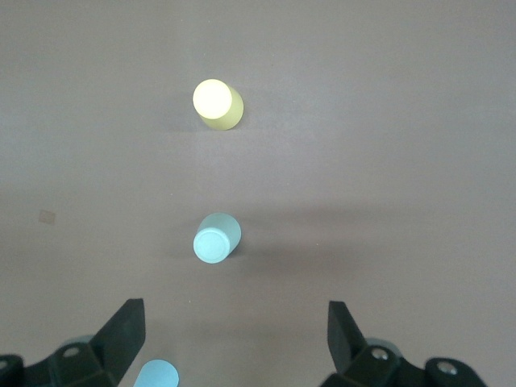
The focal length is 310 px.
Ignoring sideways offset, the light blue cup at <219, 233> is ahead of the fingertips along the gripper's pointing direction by 30.5 centimeters.
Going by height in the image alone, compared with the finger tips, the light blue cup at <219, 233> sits higher.
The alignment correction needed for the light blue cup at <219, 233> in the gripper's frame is 4.7 centimeters left and 3.4 centimeters down.
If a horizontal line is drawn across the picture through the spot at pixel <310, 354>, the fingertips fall above it.
